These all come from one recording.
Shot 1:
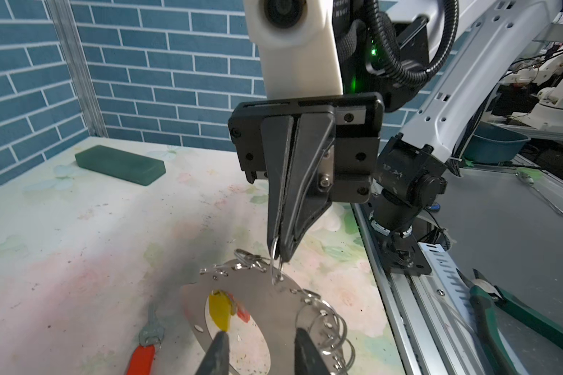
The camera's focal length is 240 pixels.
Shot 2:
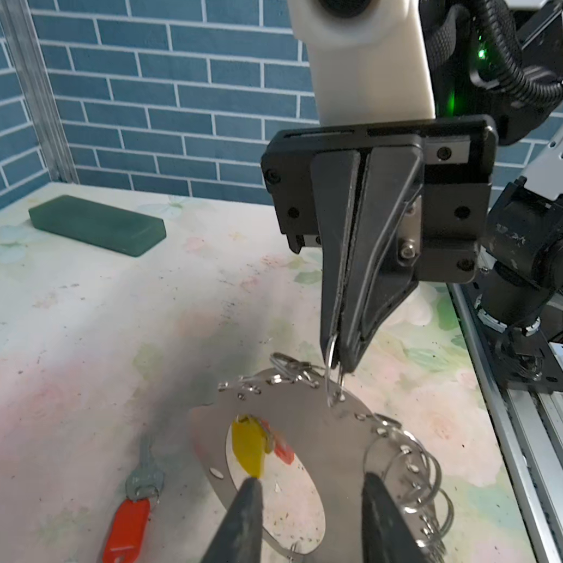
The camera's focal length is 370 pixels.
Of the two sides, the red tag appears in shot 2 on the left.
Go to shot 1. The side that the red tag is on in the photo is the left.
